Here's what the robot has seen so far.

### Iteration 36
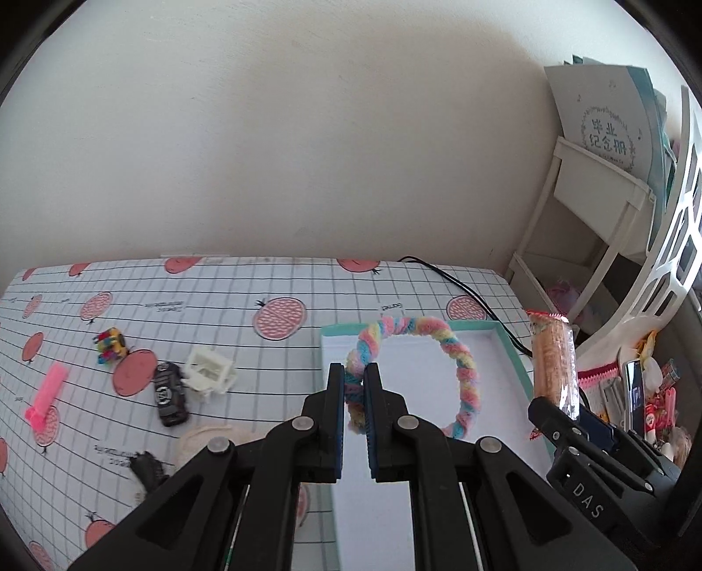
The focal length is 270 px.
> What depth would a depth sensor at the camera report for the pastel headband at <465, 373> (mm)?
103 mm.
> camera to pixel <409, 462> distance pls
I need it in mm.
Somewhere near 65 mm.
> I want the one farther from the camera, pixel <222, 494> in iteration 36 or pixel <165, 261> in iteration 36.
Pixel <165, 261> in iteration 36 is the more distant one.

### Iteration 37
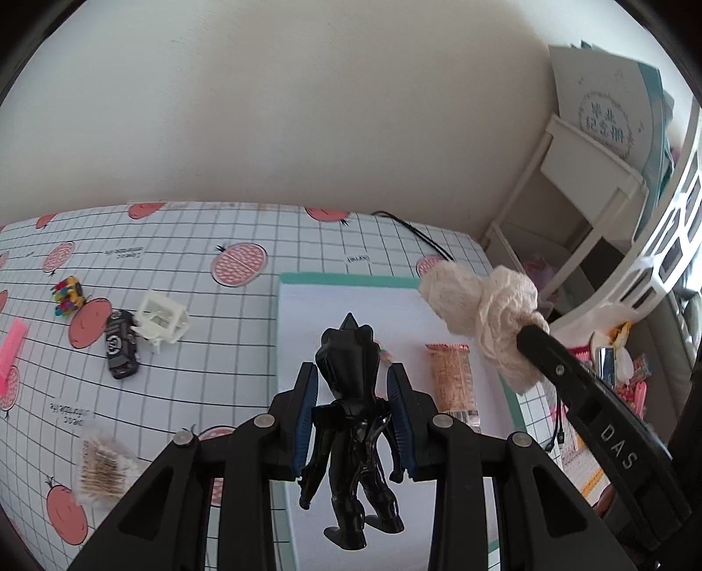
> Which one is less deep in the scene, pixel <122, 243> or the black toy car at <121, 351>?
The black toy car at <121, 351> is closer to the camera.
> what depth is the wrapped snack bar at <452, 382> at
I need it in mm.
The depth is 225 mm.
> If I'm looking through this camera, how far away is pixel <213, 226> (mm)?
That's 306 mm.
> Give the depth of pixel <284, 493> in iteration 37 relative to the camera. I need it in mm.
Close to 162 mm.

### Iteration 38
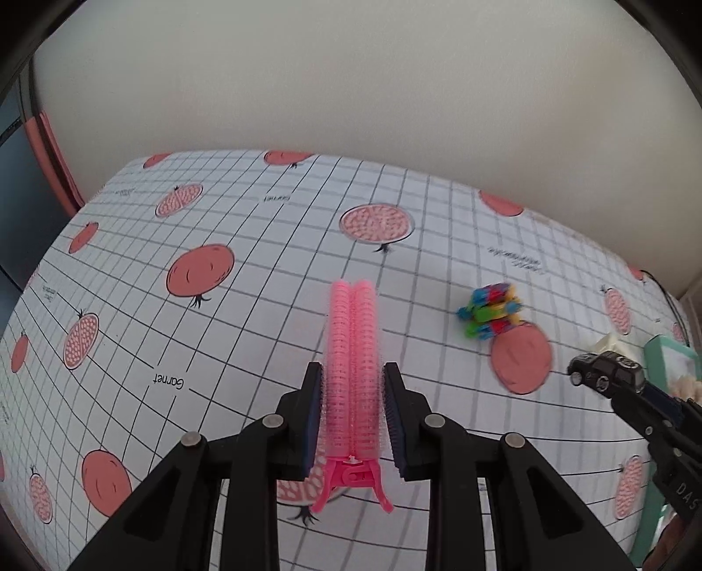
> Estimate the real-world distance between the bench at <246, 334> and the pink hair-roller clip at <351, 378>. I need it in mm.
About 108 mm, straight-line.
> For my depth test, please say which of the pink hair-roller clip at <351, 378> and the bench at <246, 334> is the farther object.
The bench lies farther out.

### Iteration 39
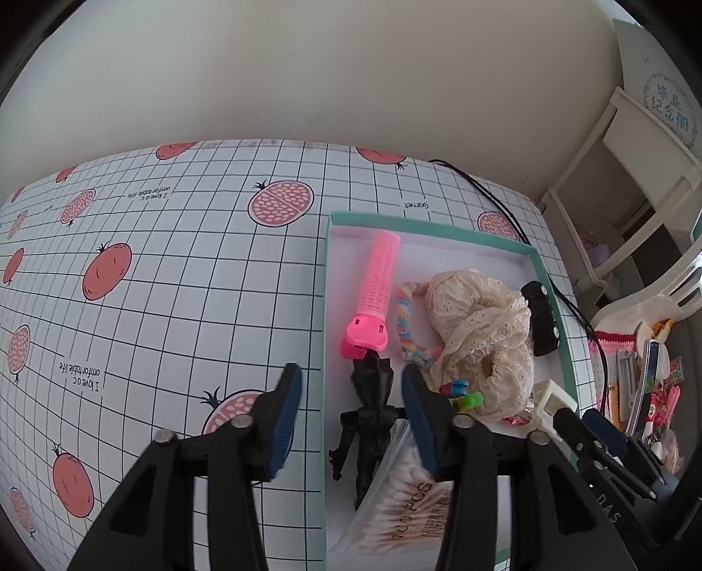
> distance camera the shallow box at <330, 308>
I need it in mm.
201 mm or so.
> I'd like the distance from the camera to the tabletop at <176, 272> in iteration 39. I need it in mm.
Close to 194 mm.
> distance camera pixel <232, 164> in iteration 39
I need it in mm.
It's about 261 mm away.
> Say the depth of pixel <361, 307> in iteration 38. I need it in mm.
118 mm, roughly.
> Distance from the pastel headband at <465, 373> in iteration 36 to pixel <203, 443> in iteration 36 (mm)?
About 232 mm apart.
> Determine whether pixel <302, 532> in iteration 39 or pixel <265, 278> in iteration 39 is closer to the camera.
I'd say pixel <302, 532> in iteration 39.
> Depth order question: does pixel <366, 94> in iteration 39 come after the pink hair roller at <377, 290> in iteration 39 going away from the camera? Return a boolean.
True
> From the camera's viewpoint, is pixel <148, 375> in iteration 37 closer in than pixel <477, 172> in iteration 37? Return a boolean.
True
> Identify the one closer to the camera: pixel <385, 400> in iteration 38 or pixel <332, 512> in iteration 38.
Pixel <385, 400> in iteration 38 is closest.
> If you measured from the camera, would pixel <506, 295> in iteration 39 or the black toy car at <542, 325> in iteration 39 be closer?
Looks like pixel <506, 295> in iteration 39.
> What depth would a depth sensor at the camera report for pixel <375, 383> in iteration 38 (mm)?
Depth: 104 mm.
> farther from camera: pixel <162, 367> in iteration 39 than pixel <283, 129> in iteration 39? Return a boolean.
False
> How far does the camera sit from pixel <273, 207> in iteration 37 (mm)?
Depth: 350 mm.
